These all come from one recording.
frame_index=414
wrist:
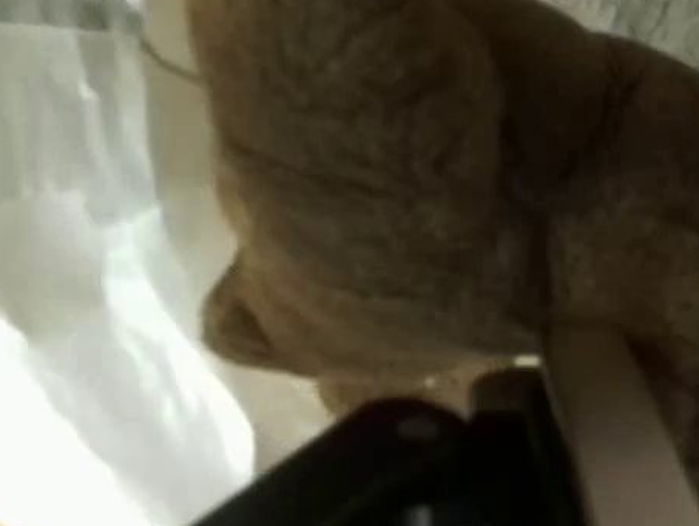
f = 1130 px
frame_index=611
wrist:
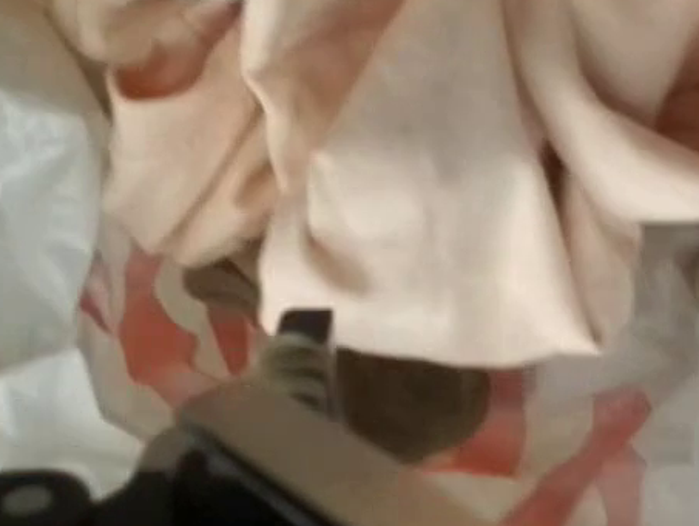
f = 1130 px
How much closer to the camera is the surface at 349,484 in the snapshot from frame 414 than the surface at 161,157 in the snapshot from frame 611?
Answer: 13.6 centimetres
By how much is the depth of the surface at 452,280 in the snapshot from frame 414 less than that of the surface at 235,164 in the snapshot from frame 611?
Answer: 11.7 centimetres
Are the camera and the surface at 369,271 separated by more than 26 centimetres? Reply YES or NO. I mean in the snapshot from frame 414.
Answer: NO
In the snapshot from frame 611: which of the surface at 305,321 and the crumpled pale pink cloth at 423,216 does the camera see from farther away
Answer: The crumpled pale pink cloth at 423,216
